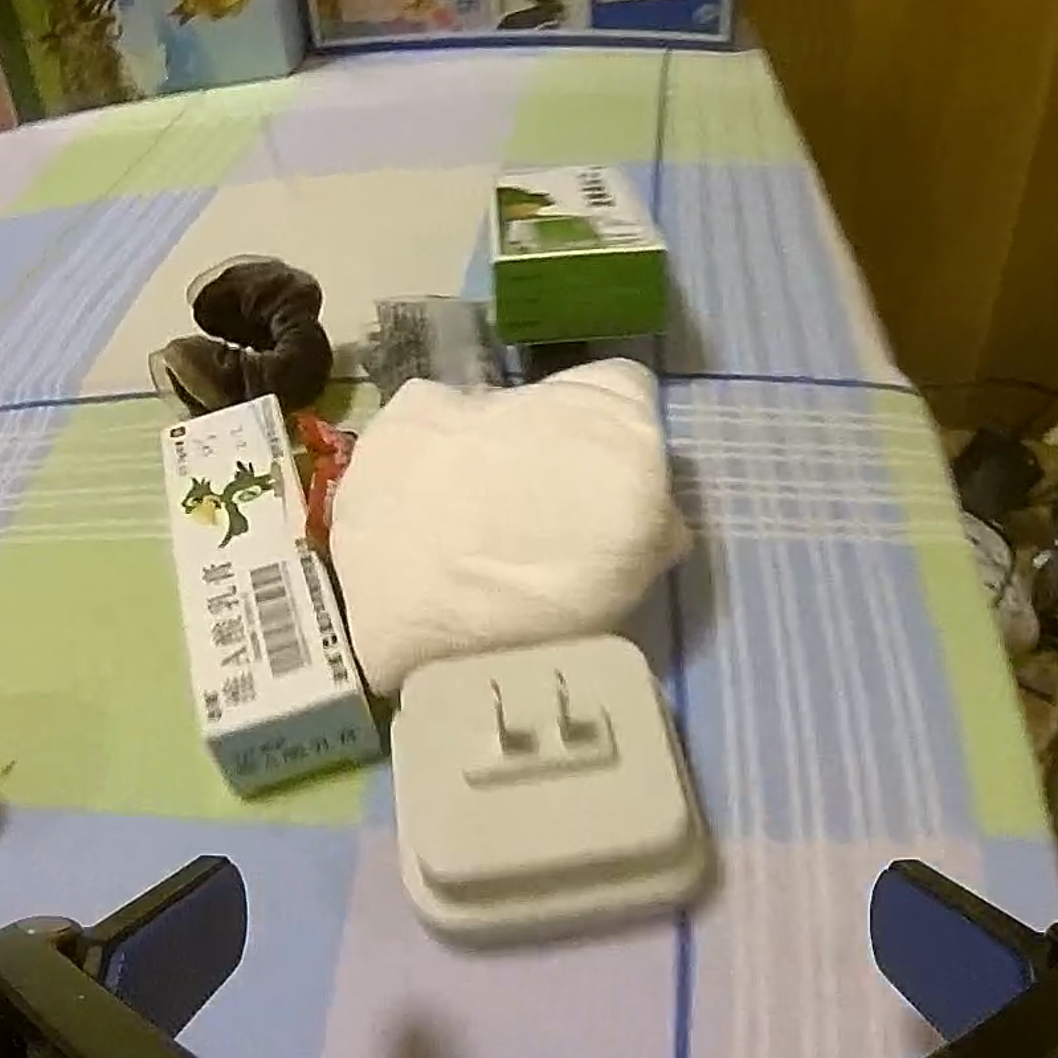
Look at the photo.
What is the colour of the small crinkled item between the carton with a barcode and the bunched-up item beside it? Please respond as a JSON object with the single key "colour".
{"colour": "red"}
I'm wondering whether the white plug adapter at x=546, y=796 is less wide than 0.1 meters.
Yes.
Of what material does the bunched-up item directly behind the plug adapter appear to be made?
It appears to be made of soft fabric.
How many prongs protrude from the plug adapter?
Two prongs
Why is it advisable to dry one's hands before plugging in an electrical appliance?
Water on the hands can conduct electricity and increase the risk of an electric shock.
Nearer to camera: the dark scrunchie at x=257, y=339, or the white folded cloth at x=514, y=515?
The white folded cloth.
